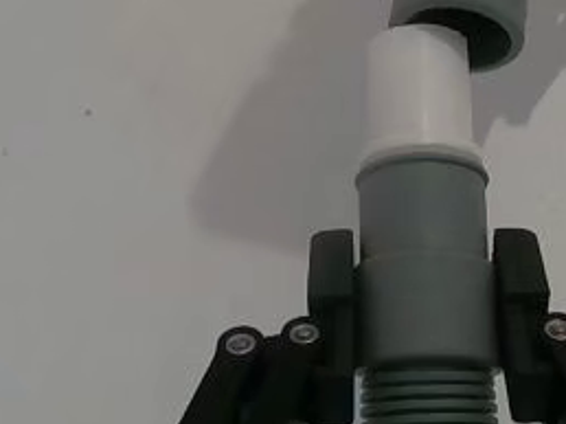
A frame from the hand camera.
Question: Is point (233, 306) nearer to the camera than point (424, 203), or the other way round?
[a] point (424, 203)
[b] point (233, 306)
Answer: [a]

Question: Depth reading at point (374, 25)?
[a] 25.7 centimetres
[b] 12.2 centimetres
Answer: [a]

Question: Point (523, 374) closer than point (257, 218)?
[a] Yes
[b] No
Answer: [a]

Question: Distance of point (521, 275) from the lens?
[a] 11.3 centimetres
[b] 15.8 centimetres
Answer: [b]

